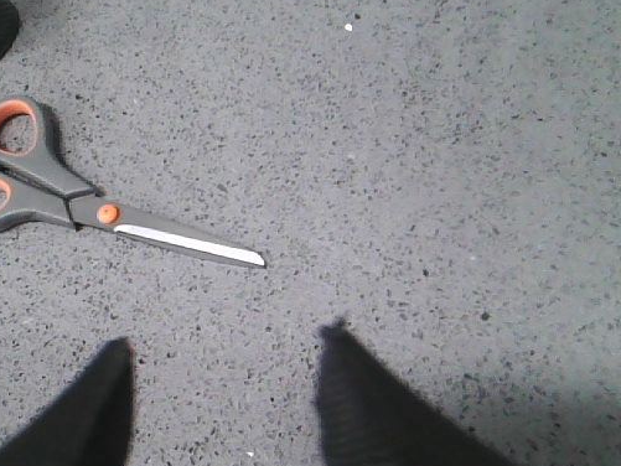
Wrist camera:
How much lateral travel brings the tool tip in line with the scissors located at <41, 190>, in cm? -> left: 9.2
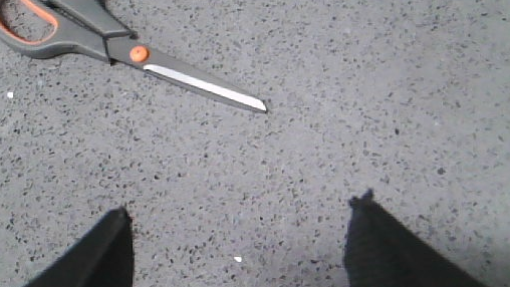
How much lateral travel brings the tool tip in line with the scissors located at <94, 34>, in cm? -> left: 8.5
